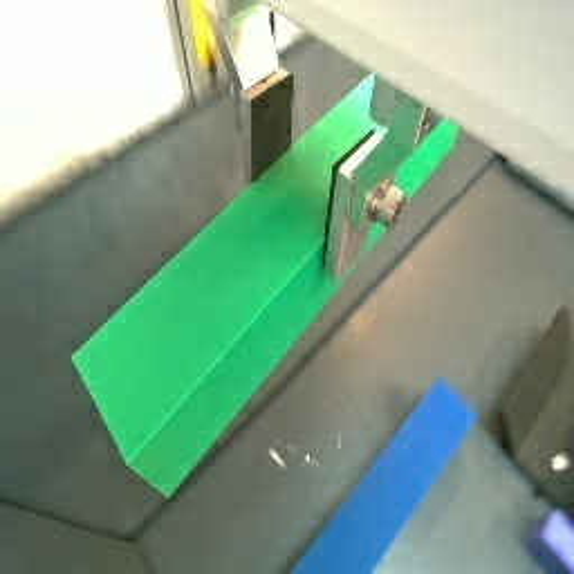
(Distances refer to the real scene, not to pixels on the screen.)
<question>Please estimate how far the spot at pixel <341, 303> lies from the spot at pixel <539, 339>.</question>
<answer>206 millimeters</answer>
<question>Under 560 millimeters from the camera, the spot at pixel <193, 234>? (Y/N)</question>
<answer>Y</answer>
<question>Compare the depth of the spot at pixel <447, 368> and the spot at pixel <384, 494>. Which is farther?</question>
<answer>The spot at pixel <447, 368></answer>
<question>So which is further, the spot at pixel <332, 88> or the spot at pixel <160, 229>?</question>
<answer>The spot at pixel <332, 88></answer>
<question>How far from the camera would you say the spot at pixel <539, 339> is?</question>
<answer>361 millimeters</answer>
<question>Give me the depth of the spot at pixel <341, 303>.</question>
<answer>368 millimeters</answer>
